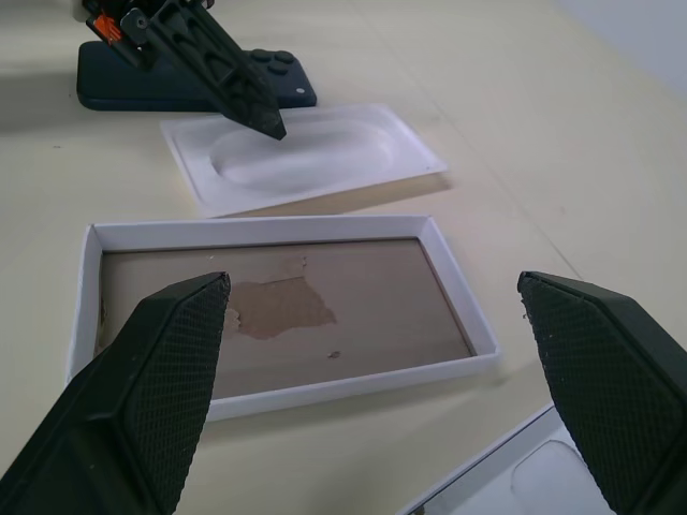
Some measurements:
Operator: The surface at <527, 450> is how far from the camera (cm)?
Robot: About 17.3 centimetres
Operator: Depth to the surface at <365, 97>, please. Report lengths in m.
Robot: About 0.355 metres
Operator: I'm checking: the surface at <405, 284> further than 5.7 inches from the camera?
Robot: Yep
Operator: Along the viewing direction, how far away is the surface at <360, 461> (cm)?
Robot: About 16.6 centimetres
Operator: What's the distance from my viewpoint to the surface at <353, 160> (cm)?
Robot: About 29.4 centimetres
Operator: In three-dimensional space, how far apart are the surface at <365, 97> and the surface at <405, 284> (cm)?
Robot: About 19.0 centimetres
